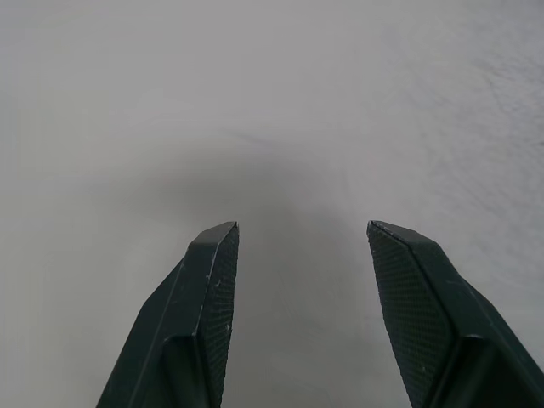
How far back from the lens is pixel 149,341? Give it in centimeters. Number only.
5.9

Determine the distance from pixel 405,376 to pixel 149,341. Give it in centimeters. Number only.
5.7

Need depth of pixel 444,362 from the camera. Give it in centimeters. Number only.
6.0

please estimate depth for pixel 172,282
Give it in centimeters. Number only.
6.9

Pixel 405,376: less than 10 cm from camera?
yes

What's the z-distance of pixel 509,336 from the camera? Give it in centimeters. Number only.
5.9

